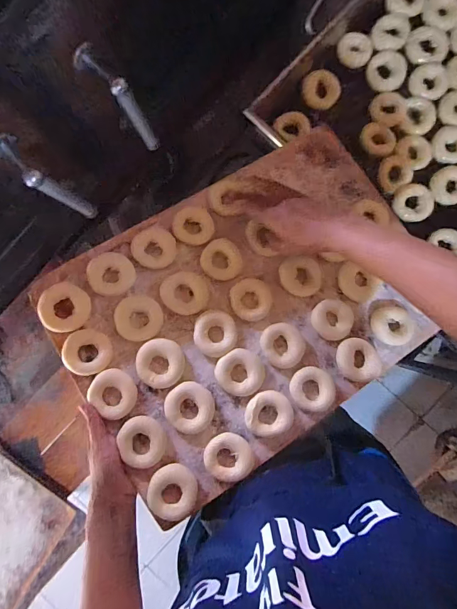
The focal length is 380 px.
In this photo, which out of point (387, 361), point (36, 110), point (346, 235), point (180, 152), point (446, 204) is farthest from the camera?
point (387, 361)

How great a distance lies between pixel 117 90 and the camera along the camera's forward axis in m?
0.568

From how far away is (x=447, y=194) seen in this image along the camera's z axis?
74.1 cm

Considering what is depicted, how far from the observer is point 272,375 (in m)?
0.593

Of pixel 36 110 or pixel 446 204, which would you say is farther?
pixel 446 204

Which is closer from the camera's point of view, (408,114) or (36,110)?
(36,110)

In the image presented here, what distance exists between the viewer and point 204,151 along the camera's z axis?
44.60 inches

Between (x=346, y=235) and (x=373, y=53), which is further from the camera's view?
(x=373, y=53)

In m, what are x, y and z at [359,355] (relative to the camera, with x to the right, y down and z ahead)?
(0.213, 0.083, 0.614)

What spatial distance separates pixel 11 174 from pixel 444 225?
0.808 meters

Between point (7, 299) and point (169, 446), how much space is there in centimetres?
62.6

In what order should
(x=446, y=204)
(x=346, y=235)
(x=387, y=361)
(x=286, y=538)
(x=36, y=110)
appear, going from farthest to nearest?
(x=387, y=361) > (x=446, y=204) > (x=36, y=110) > (x=346, y=235) > (x=286, y=538)

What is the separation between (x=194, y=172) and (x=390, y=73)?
588 mm

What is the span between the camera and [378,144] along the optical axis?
0.763m

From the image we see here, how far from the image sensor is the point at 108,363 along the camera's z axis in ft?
1.880

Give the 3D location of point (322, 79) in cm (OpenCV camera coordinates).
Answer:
(18.9, -44.9, 75.4)

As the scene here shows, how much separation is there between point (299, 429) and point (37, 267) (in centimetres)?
73.2

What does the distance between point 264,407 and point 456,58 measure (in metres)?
0.771

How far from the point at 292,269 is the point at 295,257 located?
0.064ft

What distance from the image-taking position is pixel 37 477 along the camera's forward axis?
916 mm

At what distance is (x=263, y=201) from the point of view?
1.959 feet

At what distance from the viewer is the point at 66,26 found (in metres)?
0.525

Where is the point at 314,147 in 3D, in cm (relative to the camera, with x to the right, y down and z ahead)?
(15.8, -28.8, 69.1)
